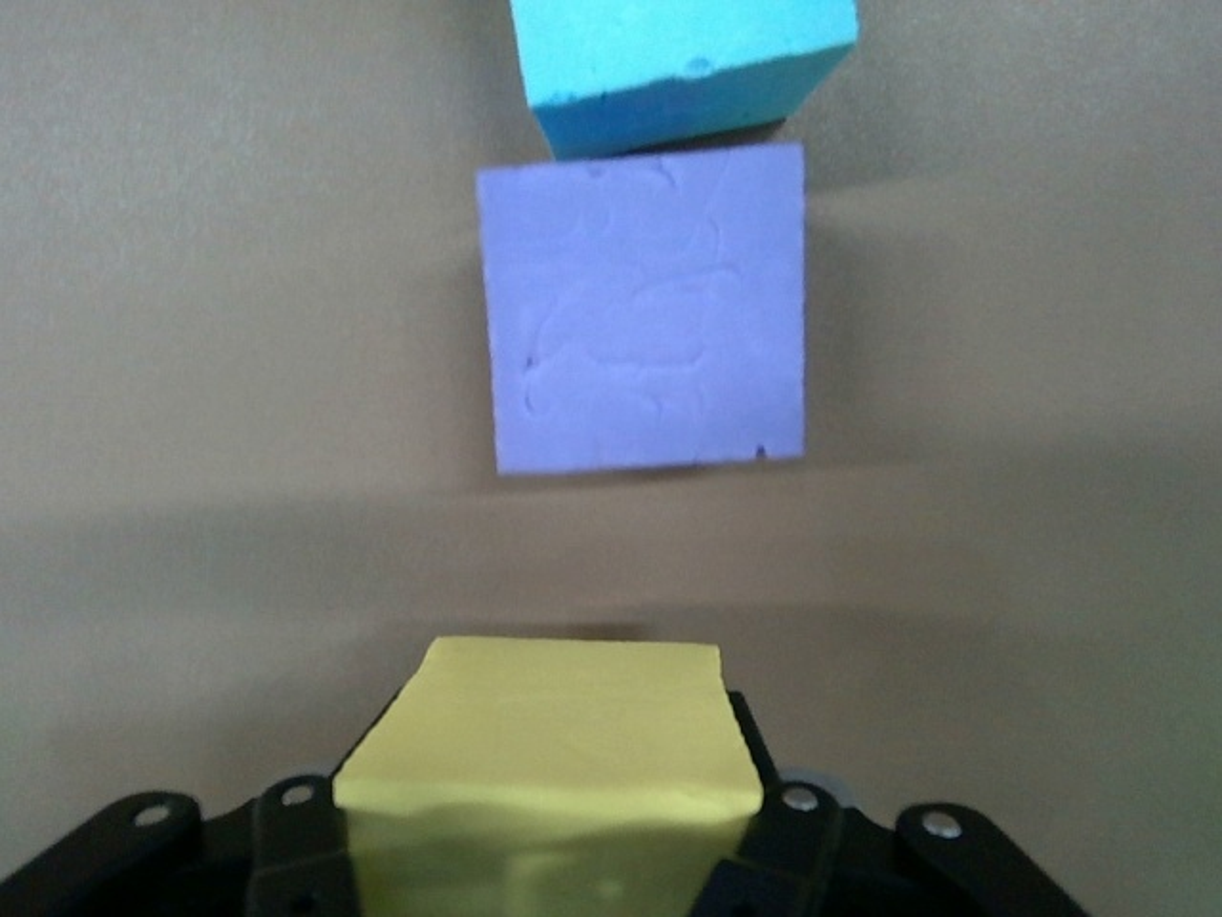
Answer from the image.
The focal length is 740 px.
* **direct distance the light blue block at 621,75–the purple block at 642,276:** 3.6cm.
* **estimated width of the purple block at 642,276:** 6.0cm.
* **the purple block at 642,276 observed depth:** 13.9cm.
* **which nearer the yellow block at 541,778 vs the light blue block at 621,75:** The yellow block.
